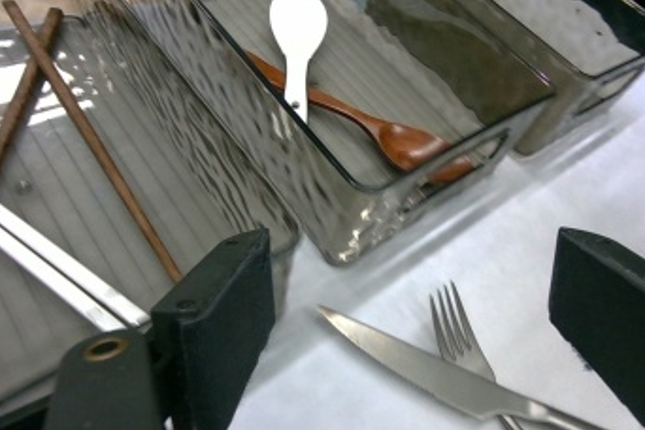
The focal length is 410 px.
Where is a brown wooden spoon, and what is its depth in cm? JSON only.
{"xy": [410, 146], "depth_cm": 26.3}
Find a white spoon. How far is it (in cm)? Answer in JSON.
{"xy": [297, 44], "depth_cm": 29.4}
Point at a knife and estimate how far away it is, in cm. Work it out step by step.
Location: (474, 395)
Opposite edges: (467, 411), (482, 377)
Size in pixels = sqrt((482 - 467)^2 + (411 - 377)^2) = 37 px
Physical size: about 1.9 cm
Distance = focal length * physical size / size in pixels = 410 * 1.9 / 37 = 21.1 cm
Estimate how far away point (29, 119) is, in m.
0.23
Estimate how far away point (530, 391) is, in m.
0.22
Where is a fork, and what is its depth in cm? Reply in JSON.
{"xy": [459, 349], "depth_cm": 21.8}
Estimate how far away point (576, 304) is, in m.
0.09
